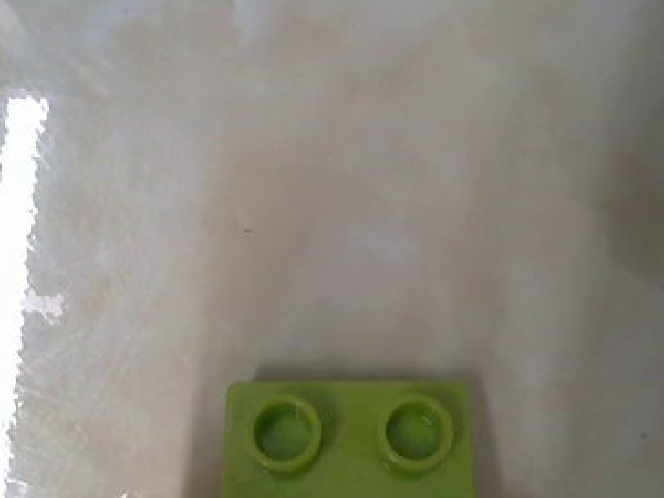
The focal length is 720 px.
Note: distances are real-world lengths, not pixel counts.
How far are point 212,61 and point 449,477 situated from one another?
0.062 m

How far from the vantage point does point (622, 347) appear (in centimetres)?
10.1

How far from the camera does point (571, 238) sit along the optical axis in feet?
0.327

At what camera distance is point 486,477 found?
10.2 cm

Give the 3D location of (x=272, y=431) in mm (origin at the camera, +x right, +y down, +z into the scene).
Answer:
(-7, 23, 89)

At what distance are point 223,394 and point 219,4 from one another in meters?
0.053

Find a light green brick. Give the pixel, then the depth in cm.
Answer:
(347,497), 8.5 cm

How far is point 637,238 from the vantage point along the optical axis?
0.100 m

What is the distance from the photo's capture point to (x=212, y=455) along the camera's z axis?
0.101 metres

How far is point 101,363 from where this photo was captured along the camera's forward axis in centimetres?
10.0

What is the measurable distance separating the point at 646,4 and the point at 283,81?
5.0cm

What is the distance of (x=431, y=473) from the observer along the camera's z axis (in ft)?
0.282

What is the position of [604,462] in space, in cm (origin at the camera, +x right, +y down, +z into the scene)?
(4.0, 3.1, 10.2)

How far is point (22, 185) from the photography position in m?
0.098

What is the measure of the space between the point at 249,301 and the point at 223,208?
0.013 metres
